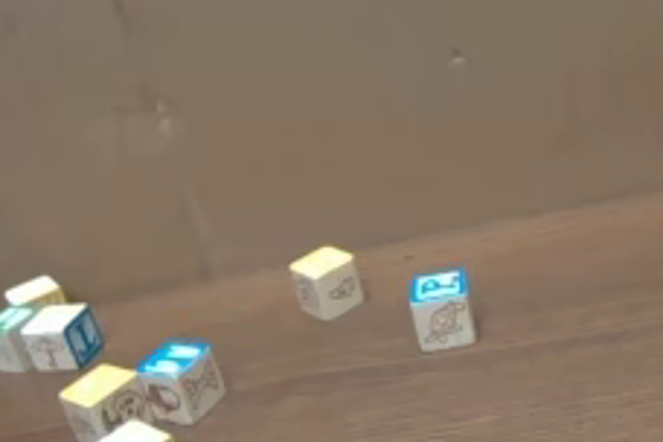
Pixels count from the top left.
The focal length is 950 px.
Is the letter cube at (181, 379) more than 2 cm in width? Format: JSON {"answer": true}
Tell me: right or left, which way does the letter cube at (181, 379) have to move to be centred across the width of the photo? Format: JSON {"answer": "right"}
